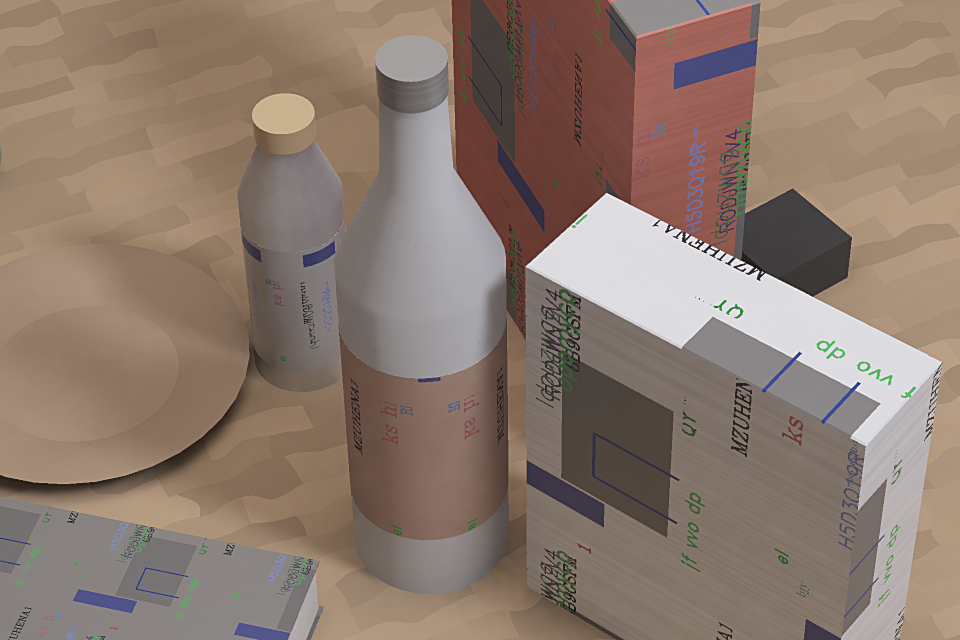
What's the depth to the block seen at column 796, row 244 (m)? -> 1.43 metres
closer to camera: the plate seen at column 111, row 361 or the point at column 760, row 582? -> The point at column 760, row 582
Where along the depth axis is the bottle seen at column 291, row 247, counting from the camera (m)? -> 1.32 metres
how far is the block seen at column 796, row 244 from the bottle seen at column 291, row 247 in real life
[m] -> 0.28 metres
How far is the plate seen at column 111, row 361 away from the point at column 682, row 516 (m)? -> 0.36 metres
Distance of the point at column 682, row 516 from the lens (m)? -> 1.18 metres
